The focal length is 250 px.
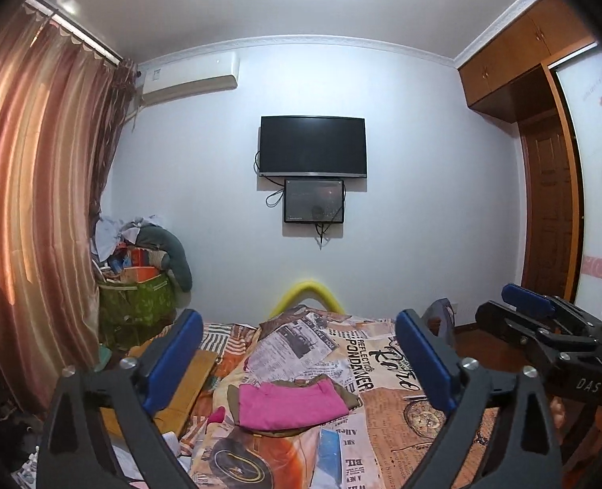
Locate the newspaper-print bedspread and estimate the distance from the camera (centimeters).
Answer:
(382, 385), 55.4 centimeters

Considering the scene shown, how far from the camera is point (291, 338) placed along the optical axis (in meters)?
0.85

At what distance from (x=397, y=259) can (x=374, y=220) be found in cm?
33.9

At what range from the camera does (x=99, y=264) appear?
126.5 cm

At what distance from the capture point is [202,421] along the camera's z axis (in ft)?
1.67

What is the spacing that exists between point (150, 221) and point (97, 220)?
50.2cm

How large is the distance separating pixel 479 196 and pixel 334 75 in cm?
156.1

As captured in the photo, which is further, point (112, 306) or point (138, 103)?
point (138, 103)

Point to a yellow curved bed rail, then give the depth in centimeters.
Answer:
[307,287], 168.5 centimeters

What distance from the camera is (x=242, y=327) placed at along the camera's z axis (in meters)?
1.11

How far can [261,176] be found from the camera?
1646 mm

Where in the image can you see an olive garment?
(347,395)

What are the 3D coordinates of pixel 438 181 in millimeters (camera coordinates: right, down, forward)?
(1069, -491, 1650)

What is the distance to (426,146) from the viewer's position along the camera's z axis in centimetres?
162.3

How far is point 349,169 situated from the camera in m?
1.57

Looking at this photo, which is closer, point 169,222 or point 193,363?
point 193,363

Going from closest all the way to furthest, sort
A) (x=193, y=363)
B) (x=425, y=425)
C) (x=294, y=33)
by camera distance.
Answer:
(x=425, y=425)
(x=193, y=363)
(x=294, y=33)

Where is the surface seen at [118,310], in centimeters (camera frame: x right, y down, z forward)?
(-120.5, 43.8, 124.0)

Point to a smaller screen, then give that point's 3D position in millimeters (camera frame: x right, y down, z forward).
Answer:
(314,200), at (86, -286, 1586)

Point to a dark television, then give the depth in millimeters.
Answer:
(312, 145), 1552 millimeters

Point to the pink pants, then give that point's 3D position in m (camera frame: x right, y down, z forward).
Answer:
[292,401], at (-0.020, 0.395, 0.524)

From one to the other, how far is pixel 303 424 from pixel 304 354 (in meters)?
0.34

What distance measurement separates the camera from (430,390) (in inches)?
3.13
